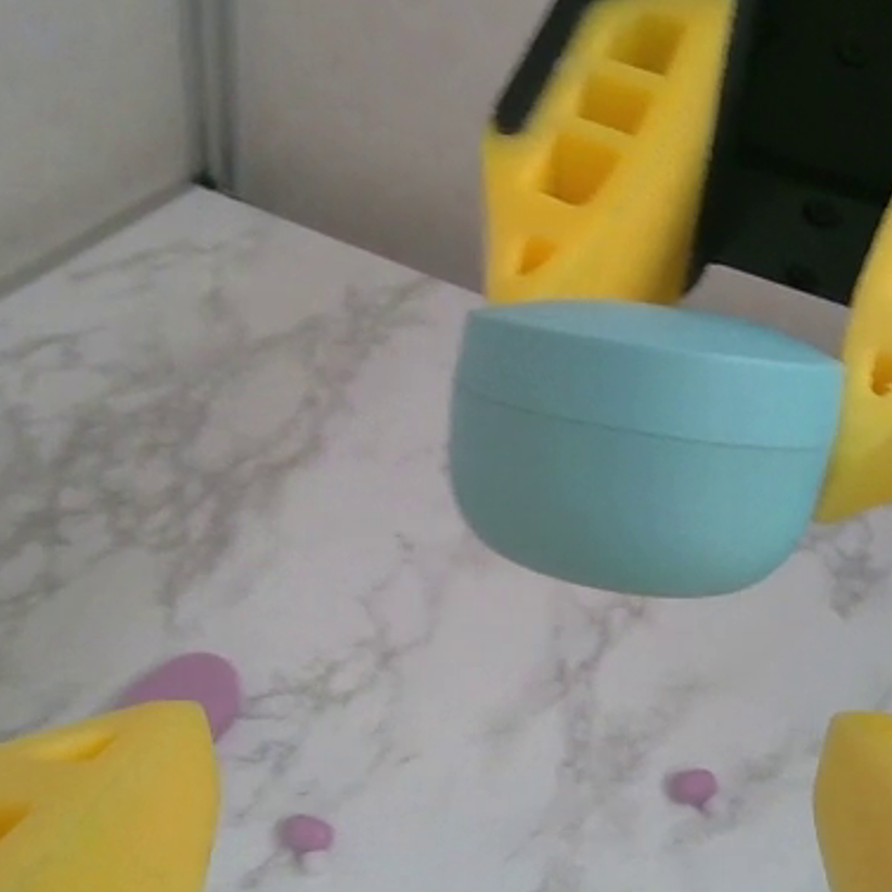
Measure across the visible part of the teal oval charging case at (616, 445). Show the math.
Real size ~ 3.7 cm
Endpoints: (450, 422), (825, 475)
Apparent size = sqrt((825 - 450)**2 + (475 - 422)**2) = 379 px
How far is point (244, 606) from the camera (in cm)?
49.0
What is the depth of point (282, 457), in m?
0.576
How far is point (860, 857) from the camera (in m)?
0.081
